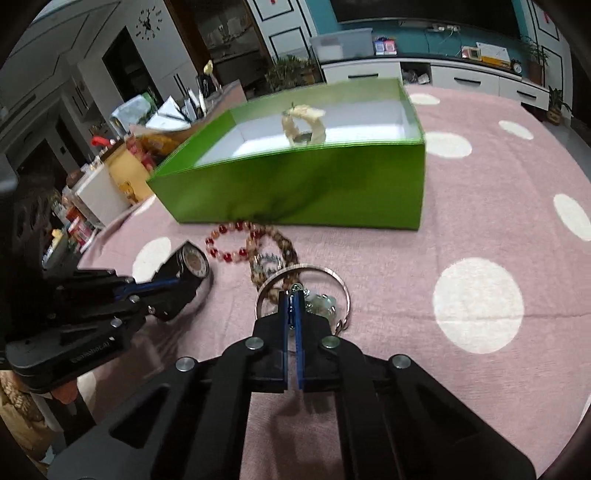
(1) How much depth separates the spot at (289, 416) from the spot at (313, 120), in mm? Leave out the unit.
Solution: 130
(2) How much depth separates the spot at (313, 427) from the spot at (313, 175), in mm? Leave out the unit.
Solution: 55
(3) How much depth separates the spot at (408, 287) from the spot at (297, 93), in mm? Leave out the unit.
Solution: 150
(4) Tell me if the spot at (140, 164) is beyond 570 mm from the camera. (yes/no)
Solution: no
